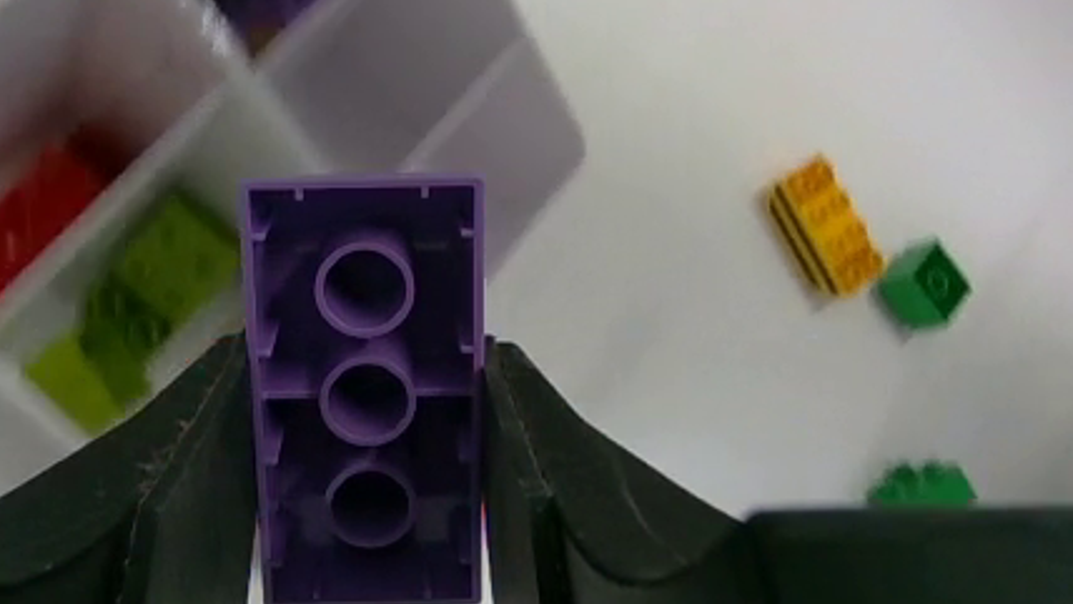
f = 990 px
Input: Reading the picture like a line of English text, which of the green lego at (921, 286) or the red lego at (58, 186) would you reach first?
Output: The red lego
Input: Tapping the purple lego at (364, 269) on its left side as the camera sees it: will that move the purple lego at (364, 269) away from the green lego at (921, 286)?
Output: No
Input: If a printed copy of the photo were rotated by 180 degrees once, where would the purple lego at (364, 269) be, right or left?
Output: Right
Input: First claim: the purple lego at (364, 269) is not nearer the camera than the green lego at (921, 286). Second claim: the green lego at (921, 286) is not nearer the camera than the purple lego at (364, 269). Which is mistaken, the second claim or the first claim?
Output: The first claim
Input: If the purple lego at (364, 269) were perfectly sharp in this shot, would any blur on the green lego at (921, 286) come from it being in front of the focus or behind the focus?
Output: Behind the focus
